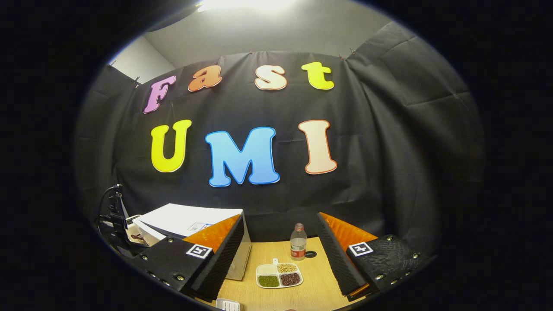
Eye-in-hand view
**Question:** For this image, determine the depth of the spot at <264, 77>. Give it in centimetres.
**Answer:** 67.2 cm

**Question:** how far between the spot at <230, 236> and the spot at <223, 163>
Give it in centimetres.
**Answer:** 57.8 cm

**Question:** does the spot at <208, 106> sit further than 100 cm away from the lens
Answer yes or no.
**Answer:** no

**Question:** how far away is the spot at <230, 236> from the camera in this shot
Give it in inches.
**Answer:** 3.8 in

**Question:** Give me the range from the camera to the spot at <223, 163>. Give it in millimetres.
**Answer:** 629 mm

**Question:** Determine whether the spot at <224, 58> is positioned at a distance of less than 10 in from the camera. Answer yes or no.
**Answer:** no

